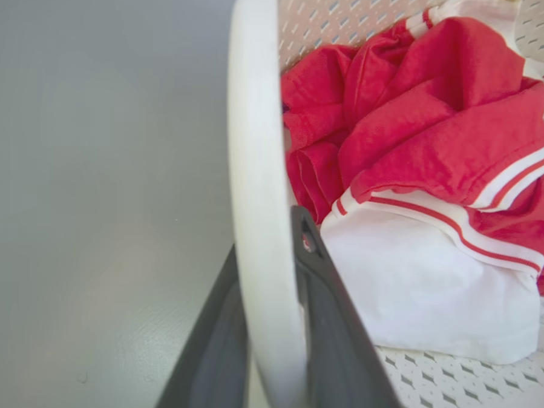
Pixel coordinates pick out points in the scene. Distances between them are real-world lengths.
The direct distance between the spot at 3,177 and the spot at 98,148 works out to 2 inches.
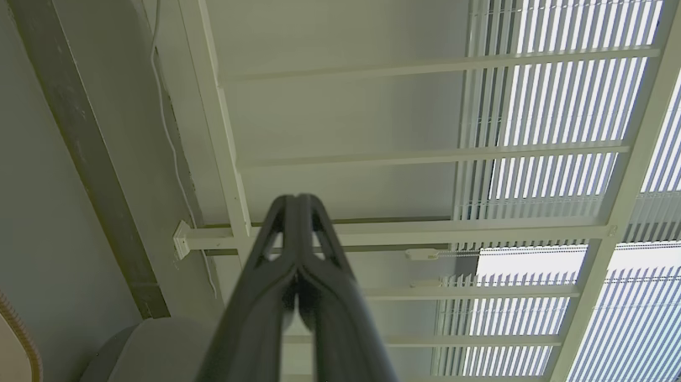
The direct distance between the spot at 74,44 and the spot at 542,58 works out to 32 inches.
